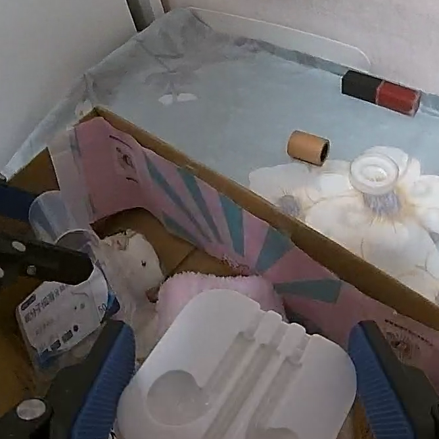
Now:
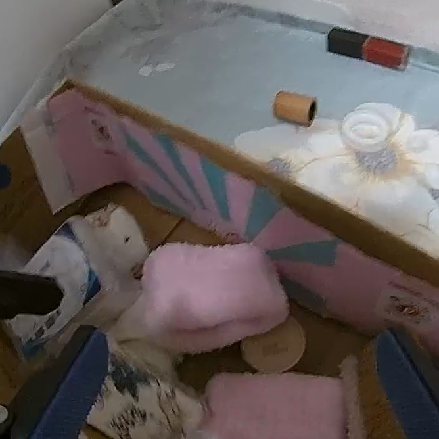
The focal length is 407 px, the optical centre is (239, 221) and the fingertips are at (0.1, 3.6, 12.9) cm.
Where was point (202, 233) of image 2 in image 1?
[213, 263]
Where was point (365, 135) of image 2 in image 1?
[372, 178]
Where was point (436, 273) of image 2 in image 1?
[427, 313]
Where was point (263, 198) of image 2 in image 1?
[273, 235]
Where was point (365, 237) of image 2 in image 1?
[365, 277]
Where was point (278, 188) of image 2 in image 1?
[287, 226]
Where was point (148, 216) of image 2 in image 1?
[163, 243]
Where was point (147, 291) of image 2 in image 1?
[161, 314]
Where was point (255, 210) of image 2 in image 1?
[266, 246]
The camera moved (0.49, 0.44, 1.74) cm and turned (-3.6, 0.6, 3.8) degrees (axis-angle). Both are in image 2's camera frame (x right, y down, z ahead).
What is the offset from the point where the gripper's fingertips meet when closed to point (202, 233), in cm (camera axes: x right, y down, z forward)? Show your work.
Match in image 1: (213, 263)
Lens distortion: small
With the camera's turn undone = (213, 263) rotated by (3.6, -0.6, -3.8) degrees = (211, 239)
Shift in x = 211 - 202 = 9 px, too small to triangulate
Depth ≈ 28.0 cm
Right of the camera = (x - centre x) × depth / focal length = (202 - 239) × 28.0 / 407 = -2.5 cm
Down from the camera = (y - centre y) × depth / focal length = (233 - 221) × 28.0 / 407 = 0.8 cm
Offset = (right, down, depth) - fingertips = (-2.5, 0.8, 28.0) - (0.1, 3.6, 12.9) = (-2.6, -2.8, 15.1) cm
Between the fingers? no
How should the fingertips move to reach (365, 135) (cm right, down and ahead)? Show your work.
Match in image 1: (372, 178)
Lens distortion: small
With the camera's turn undone = (372, 178) rotated by (3.6, -0.6, -3.8) degrees = (365, 143)
Shift in y = 143 - 135 = 8 px, too small to triangulate
Depth ≈ 31.0 cm
Right of the camera ≈ 10.0 cm
Down from the camera ≈ -6.9 cm
Offset = (right, down, depth) - fingertips = (10.0, -6.9, 31.0) - (0.1, 3.6, 12.9) = (9.9, -10.5, 18.1) cm
Between the fingers? no
